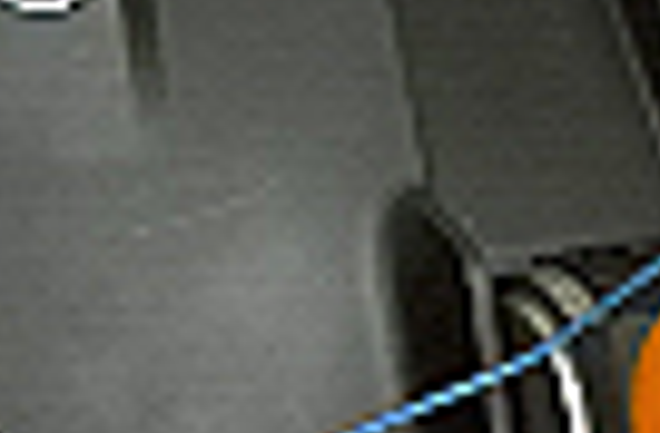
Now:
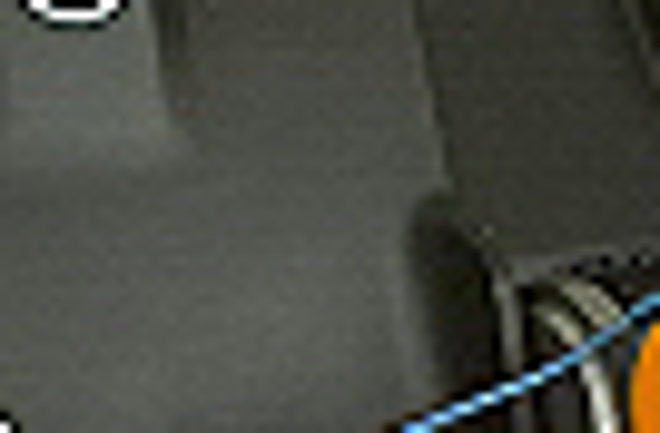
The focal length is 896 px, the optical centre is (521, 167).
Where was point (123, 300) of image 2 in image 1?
[90, 292]
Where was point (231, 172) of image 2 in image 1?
[201, 163]
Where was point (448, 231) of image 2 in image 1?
[419, 221]
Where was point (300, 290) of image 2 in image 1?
[271, 281]
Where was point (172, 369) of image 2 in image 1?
[140, 361]
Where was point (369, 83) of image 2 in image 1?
[342, 74]
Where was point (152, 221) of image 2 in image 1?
[121, 212]
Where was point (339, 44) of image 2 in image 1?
[312, 34]
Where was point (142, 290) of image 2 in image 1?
[110, 282]
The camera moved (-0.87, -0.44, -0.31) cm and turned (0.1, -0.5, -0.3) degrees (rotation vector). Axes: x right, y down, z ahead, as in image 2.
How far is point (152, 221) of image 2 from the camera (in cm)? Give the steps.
Same point in image 1: (121, 212)
Lens distortion: small
Corrected for the turn = (121, 212) rotated by (-0.1, 0.5, 0.3) degrees = (130, 211)
Shift in x = 130 - 152 = -22 px
Pixels from centre = 130 - 521 = -391 px
Depth = (focal length * move right - pixels from centre * move ahead) / shift = (896 * (-0.87) - (-391) * (-0.31)) / (-22) = (-779.52 - 121.21) / (-22) = -900.73 / (-22) = 40.9 cm
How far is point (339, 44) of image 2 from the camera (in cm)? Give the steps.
Same point in image 1: (312, 34)
Lens distortion: small
Corrected for the turn = (312, 34) rotated by (-0.1, 0.5, 0.3) degrees = (321, 35)
Shift in x = 321 - 339 = -18 px
Pixels from centre = 321 - 521 = -200 px
Depth = (focal length * move right - pixels from centre * move ahead) / shift = (896 * (-0.87) - (-200) * (-0.31)) / (-18) = (-779.52 - 62) / (-18) = -841.52 / (-18) = 46.8 cm
